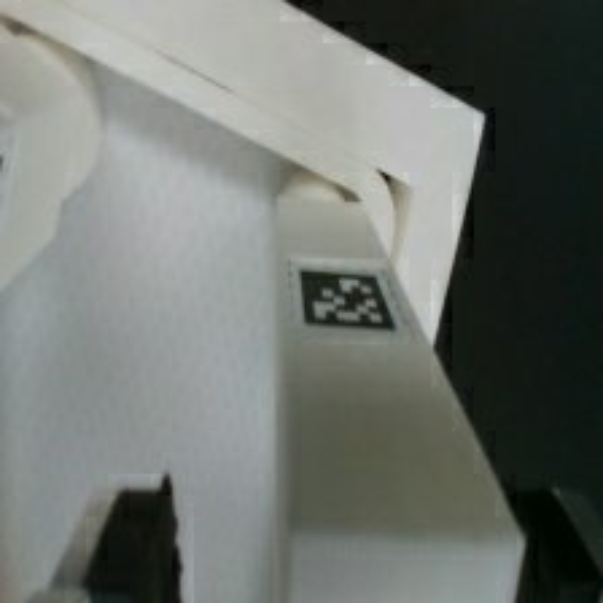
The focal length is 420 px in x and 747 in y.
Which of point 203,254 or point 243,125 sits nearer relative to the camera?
point 243,125

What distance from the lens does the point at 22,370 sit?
18.4cm

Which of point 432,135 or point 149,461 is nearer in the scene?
point 432,135

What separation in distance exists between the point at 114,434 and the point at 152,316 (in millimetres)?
37

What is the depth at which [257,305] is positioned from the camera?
18.6 centimetres

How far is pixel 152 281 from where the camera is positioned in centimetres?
18.1

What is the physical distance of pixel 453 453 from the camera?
6.8 cm

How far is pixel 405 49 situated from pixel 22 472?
0.197m

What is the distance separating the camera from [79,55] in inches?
6.16

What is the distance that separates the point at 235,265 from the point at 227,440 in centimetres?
4.8

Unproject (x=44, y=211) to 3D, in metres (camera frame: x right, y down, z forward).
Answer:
(-0.084, -0.016, 0.138)

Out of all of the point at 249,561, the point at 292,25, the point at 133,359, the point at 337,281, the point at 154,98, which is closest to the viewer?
the point at 337,281

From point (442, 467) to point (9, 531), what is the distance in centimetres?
21.1

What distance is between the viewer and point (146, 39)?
139 millimetres

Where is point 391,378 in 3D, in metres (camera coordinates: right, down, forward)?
(0.016, 0.009, 0.081)

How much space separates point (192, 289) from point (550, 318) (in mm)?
163

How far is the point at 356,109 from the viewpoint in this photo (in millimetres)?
145

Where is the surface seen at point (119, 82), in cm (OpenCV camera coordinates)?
(-7.2, -4.7, 16.5)

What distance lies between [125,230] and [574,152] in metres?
0.191

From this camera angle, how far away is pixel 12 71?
12.6cm

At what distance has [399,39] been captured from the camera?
0.555 feet

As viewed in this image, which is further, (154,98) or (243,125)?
(154,98)

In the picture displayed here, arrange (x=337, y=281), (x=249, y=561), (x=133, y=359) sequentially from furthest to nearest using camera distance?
1. (x=249, y=561)
2. (x=133, y=359)
3. (x=337, y=281)
